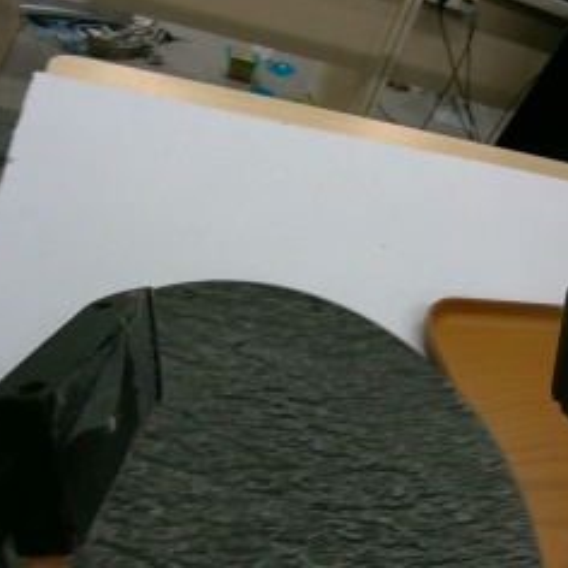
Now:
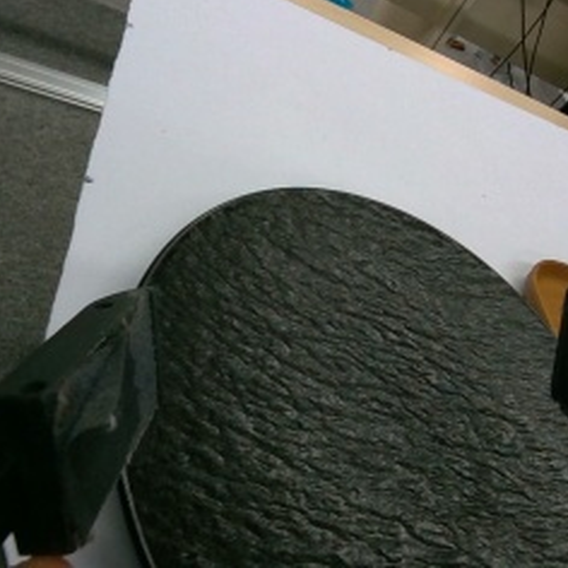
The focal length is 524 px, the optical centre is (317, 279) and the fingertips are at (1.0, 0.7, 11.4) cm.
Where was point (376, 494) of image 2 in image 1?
out of view
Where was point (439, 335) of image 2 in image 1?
[324, 399]
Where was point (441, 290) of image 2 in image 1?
[324, 353]
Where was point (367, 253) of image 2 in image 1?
[242, 334]
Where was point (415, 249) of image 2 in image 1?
[292, 318]
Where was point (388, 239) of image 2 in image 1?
[264, 315]
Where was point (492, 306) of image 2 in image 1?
[378, 359]
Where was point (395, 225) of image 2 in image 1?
[271, 299]
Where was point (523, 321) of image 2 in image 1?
[410, 368]
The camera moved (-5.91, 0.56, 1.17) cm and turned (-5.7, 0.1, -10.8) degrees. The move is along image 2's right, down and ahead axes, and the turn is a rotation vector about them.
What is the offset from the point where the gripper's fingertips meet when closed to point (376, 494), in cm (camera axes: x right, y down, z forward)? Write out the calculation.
In image 1: out of view, so can't triangulate
Depth ~ 17.4 cm
Right of the camera = (x - centre x) * depth / focal length = (376 - 317) * 17.4 / 524 = 2.0 cm
Down from the camera = (y - centre y) * depth / focal length = (494 - 279) * 17.4 / 524 = 7.1 cm
Offset = (right, down, depth) - fingertips = (2.0, 7.1, 17.4) - (1.0, 0.7, 11.4) = (1.0, 6.4, 6.0) cm
Is that point where the fingertips would close? no
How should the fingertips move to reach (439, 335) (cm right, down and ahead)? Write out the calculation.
In image 1: (324, 399)
Lens distortion: small
Without the rotation = (324, 399) rotated by (5.7, -0.1, 10.8) degrees = (306, 345)
Shift in x = 306 - 439 = -133 px
Pixels from centre = 306 - 317 = -11 px
Depth = (focal length * move right - pixels from centre * move ahead) / shift = (524 * (-5.91) - (-11) * 1.17) / (-133) = (-3096.84 - (-12.87)) / (-133) = -3083.97 / (-133) = 23.2 cm
Right of the camera = (x - centre x) * depth / focal length = (439 - 317) * 23.2 / 524 = 5.4 cm
Down from the camera = (y - centre y) * depth / focal length = (335 - 279) * 23.2 / 524 = 2.5 cm
Offset = (right, down, depth) - fingertips = (5.4, 2.5, 23.2) - (1.0, 0.7, 11.4) = (4.4, 1.8, 11.8) cm
Is that point where the fingertips would close? no
